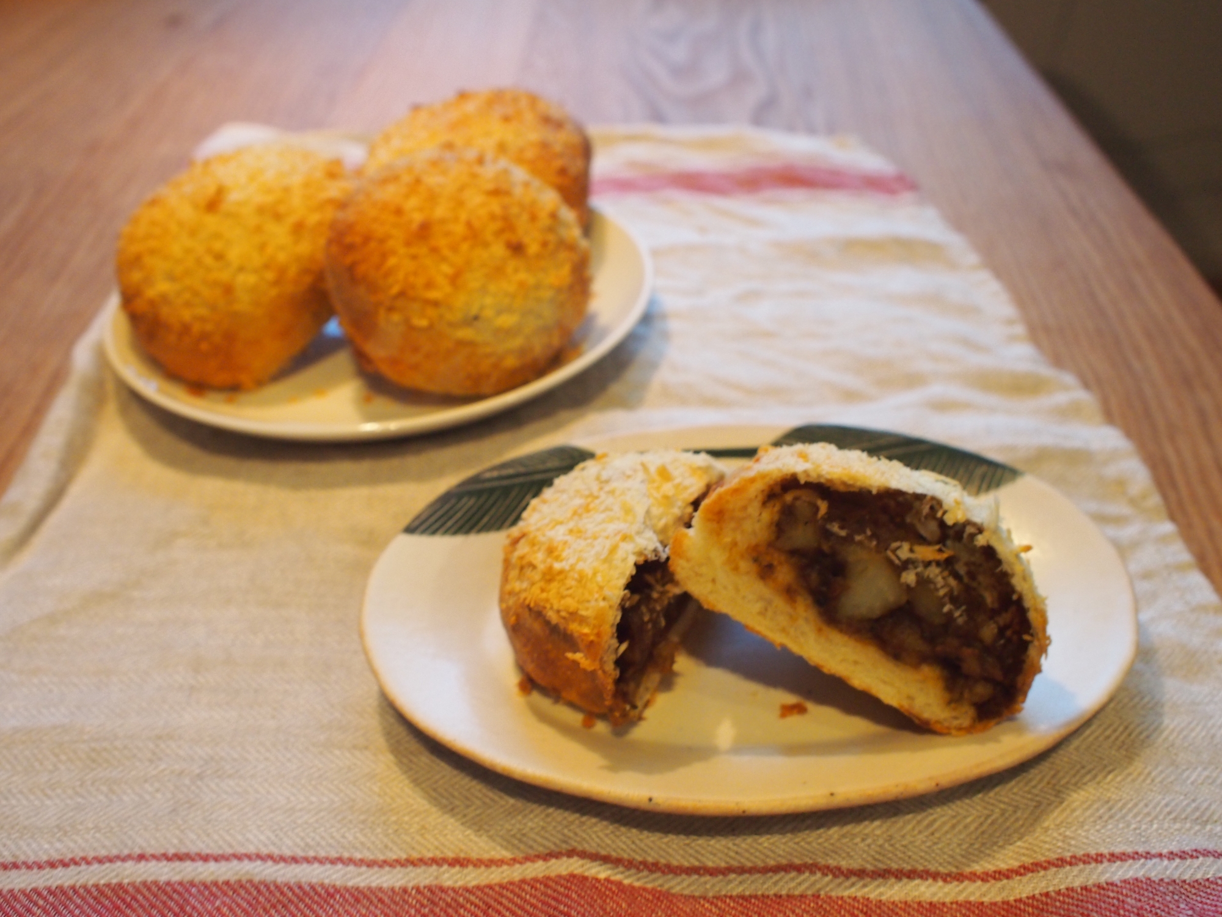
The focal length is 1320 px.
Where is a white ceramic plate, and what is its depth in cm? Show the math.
Location: (734, 678)
Opposite edges: (386, 684), (1125, 666)
Span in the image = √((1125 − 386)² + (684 − 666)²) = 739 px
Physical span ≈ 21.0 cm
Depth = focal length × physical span / span in the image = 1320 × 21.0 / 739 = 37.5 cm
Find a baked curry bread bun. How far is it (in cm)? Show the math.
Location: (872, 579)
Opposite edges: (707, 499), (1037, 660)
Span in the image = √((1037 − 707)² + (660 − 499)²) = 367 px
Physical span ≈ 10.0 cm
Depth = focal length × physical span / span in the image = 1320 × 10.0 / 367 = 36.0 cm
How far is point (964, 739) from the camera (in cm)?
35.1
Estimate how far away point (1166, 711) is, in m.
0.388
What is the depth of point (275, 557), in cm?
45.9
